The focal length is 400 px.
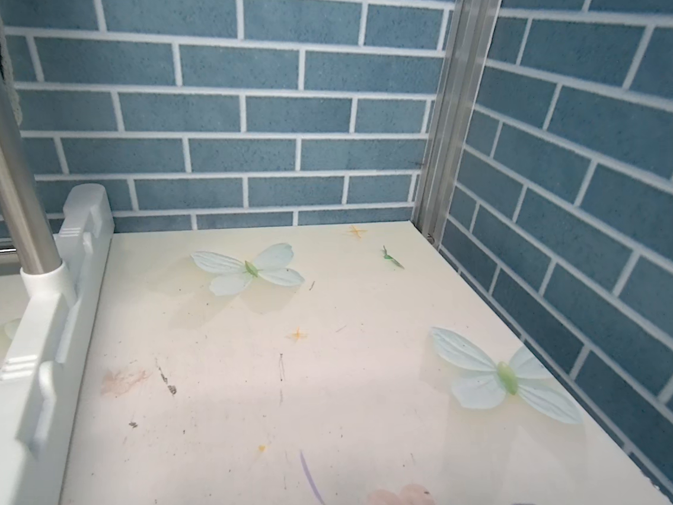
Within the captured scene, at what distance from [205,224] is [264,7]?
22.1 centimetres

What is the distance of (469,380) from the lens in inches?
11.68

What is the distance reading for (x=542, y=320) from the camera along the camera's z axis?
410 millimetres

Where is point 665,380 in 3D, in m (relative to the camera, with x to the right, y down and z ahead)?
(0.234, 0.087, 0.298)

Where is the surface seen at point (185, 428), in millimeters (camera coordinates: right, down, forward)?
(-92, 101, 228)

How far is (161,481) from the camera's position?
199 mm

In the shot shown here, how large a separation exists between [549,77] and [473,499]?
35.8cm

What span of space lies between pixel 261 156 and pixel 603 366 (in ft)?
1.264

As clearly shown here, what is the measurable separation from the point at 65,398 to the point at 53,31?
321 millimetres

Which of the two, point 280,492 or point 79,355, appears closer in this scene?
point 280,492

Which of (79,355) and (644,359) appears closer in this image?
(79,355)

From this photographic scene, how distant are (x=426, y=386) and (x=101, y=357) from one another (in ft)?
0.770

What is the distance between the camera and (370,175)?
524 millimetres

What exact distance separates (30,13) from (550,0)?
0.465 meters

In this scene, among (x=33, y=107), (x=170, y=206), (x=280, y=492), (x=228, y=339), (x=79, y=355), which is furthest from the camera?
(x=170, y=206)

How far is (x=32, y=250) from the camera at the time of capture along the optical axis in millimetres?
236

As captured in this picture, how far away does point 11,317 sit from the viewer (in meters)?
0.290

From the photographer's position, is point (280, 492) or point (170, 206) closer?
point (280, 492)

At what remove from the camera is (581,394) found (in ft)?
1.193

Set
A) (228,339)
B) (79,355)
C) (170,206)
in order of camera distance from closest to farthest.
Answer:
(79,355), (228,339), (170,206)

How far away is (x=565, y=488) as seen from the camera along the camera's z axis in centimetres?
23.2

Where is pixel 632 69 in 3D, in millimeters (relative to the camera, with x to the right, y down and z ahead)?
(221, -126, 337)

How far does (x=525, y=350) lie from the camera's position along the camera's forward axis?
1.098 feet
